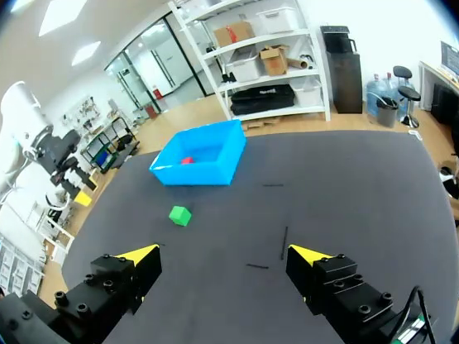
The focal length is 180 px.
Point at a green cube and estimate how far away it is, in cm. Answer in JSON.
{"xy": [179, 216], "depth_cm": 34.7}
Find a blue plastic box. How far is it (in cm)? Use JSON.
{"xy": [217, 169], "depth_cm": 35.6}
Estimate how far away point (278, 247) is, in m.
0.26
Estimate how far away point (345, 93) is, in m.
1.31
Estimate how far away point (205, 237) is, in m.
0.32
